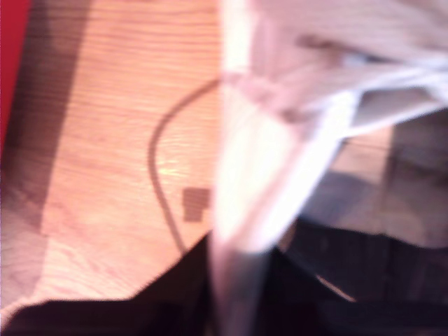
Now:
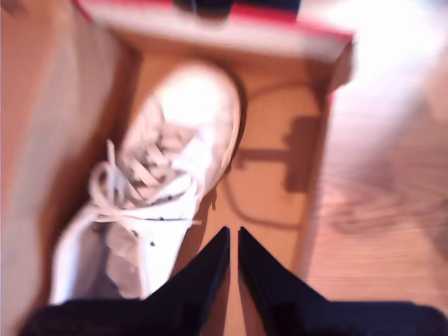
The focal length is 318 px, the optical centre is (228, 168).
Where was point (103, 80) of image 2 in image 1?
out of view
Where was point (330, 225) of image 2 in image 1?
out of view
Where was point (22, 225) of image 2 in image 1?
out of view
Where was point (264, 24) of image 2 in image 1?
out of view
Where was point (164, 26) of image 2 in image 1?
out of view
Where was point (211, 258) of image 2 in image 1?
on the gripper
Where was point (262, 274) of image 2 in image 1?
on the gripper
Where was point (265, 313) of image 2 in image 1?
on the gripper
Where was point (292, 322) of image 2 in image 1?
on the gripper
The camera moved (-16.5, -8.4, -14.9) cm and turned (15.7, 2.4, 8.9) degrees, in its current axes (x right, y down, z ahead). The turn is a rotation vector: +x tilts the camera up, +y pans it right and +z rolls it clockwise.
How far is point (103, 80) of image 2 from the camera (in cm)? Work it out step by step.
Match in image 1: out of view, so can't triangulate
Depth ≈ 31.2 cm
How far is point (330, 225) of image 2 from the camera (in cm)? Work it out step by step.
Match in image 1: out of view, so can't triangulate
Depth ≈ 31.1 cm
